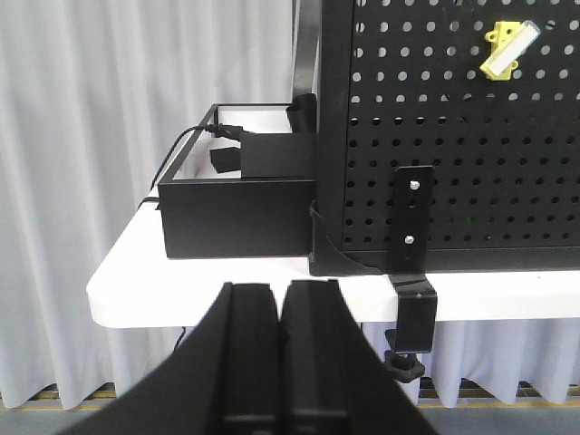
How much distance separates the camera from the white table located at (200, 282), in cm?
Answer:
About 36.6 cm.
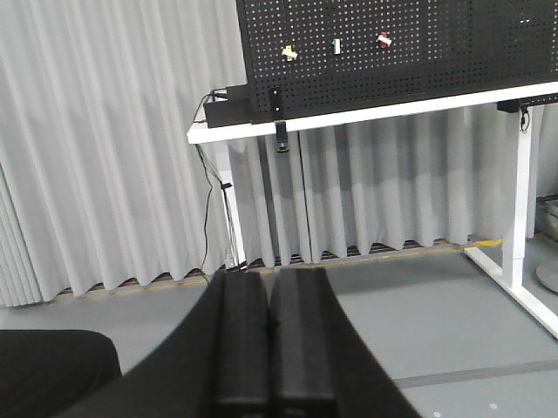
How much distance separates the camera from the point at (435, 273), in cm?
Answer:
About 191.1 cm.
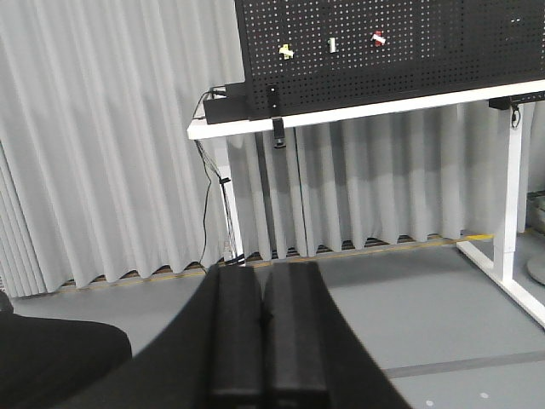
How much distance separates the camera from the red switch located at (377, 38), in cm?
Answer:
About 112.8 cm.
